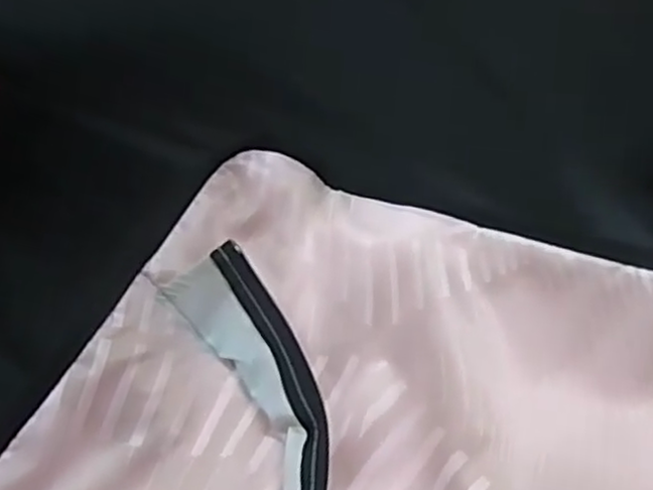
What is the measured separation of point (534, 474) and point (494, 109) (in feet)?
1.14

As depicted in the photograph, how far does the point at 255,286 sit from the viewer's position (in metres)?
0.42

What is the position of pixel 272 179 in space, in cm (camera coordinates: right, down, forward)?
(-3.2, -4.1, 45.5)

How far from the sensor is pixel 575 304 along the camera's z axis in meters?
0.38

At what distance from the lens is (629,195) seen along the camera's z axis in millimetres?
541

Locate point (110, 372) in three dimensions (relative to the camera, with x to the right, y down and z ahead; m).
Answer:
(-0.109, 0.065, 0.386)

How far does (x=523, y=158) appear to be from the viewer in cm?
57.8

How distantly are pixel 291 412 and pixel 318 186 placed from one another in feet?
0.49

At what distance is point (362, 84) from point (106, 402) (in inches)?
16.28

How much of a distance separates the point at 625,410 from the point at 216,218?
0.817 feet

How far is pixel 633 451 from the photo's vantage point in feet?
1.12

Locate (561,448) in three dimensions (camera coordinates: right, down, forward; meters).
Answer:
(0.117, 0.100, 0.355)

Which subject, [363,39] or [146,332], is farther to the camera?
[363,39]

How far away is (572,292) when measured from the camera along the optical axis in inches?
15.19

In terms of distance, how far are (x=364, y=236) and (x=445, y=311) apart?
0.227ft

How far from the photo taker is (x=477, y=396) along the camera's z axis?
1.247 feet

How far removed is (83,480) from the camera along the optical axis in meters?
0.37

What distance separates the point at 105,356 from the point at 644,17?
2.071ft

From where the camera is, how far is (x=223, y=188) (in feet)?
1.46
